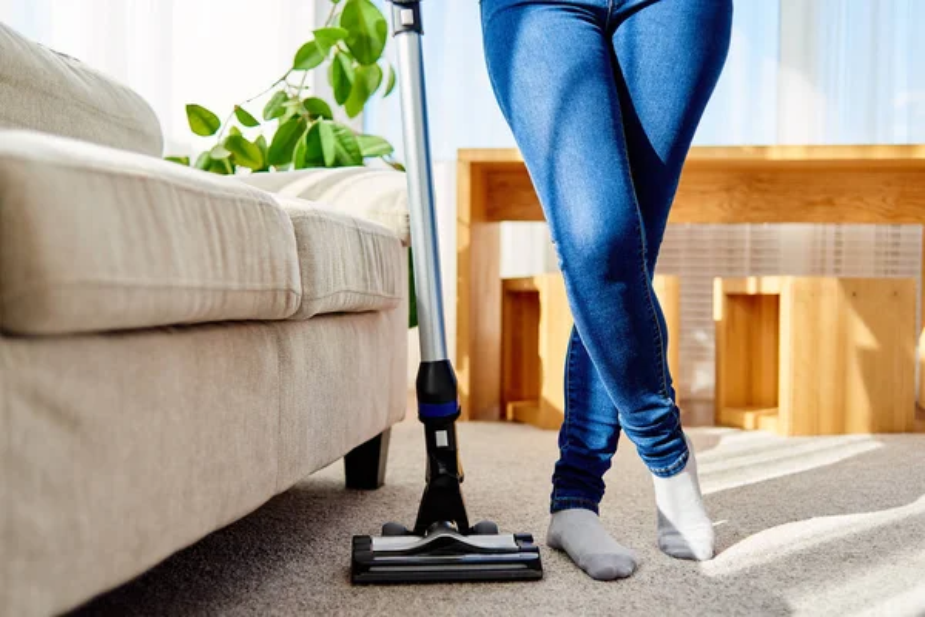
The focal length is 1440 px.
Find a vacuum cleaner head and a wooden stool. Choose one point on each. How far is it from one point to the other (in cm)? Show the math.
Vacuum cleaner head: at (444, 556), depth ≈ 202.3 cm
Wooden stool: at (816, 355), depth ≈ 348.7 cm
Difference across the image ≈ 91.0 cm
Depth difference = 348.7 − 202.3 = 146.4 cm
Total distance = √(difference across the image² + depth difference²) = √(91.0² + 146.4²) = 172.4 cm
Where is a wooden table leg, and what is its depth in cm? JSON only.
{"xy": [477, 300], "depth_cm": 381.9}
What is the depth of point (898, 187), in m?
4.050
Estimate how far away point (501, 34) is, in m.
2.116
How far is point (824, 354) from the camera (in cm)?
348.7
